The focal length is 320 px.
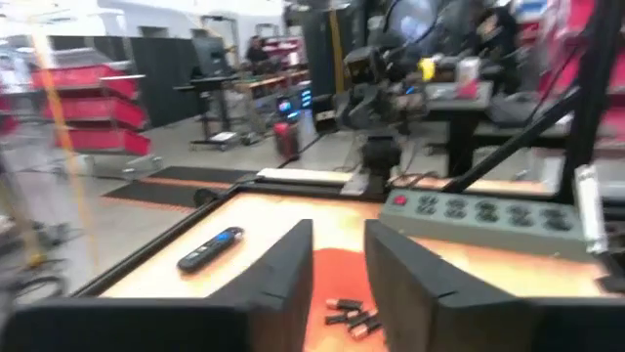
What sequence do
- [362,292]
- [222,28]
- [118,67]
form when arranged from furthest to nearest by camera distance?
[222,28]
[118,67]
[362,292]

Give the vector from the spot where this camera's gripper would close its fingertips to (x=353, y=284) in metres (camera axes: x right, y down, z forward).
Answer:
(0.042, 0.126, 0.329)

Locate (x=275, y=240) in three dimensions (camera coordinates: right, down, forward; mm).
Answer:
(-78, 121, 631)

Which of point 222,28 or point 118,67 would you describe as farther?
point 222,28

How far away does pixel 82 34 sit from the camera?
3821 millimetres

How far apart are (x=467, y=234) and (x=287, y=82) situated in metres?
5.359

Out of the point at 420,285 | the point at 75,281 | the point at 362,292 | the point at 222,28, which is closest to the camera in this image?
the point at 420,285

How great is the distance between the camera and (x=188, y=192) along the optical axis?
3.384 m

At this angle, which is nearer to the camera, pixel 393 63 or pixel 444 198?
pixel 393 63

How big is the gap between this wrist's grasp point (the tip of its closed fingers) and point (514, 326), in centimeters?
7.1

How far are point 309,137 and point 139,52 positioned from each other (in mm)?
2780

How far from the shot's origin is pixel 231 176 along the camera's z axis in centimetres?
376.4

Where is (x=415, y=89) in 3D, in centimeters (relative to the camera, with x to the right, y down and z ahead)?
(16.9, -15.1, 53.2)

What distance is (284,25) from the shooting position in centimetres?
542.1

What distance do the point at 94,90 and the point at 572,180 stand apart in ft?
14.385

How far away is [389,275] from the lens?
0.283 ft

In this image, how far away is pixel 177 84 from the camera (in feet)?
17.176

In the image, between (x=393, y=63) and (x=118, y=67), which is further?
(x=118, y=67)

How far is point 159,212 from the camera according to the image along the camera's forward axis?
295.9cm

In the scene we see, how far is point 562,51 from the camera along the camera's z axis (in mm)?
2085

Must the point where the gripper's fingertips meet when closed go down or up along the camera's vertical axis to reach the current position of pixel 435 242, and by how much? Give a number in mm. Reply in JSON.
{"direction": "down", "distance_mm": 95}

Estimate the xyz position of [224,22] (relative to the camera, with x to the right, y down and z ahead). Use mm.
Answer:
(-1514, -2613, 5223)

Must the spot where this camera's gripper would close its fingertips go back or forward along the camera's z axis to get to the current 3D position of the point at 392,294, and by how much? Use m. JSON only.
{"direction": "back", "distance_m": 0.024}

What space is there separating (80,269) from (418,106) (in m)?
2.639

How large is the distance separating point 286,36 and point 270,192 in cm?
525.3

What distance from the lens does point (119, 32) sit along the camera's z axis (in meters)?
4.093

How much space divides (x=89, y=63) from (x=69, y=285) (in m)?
2.654
